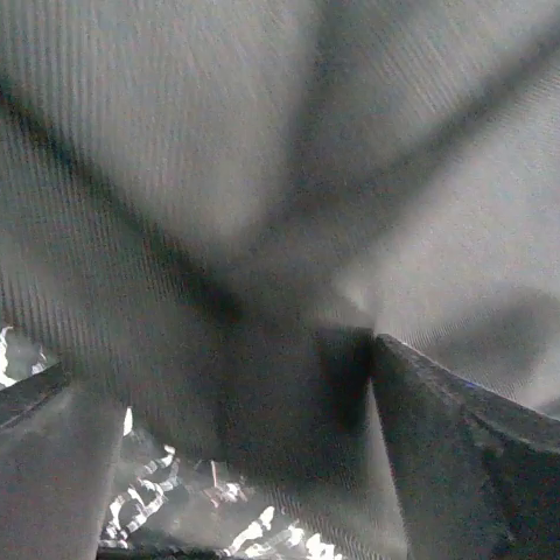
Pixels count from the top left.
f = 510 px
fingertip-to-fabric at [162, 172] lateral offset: Left by 2.1 centimetres.
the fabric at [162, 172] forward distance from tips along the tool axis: 1.9 centimetres.
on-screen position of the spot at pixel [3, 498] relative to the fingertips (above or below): Below.
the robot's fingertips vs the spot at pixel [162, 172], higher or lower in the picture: Lower.
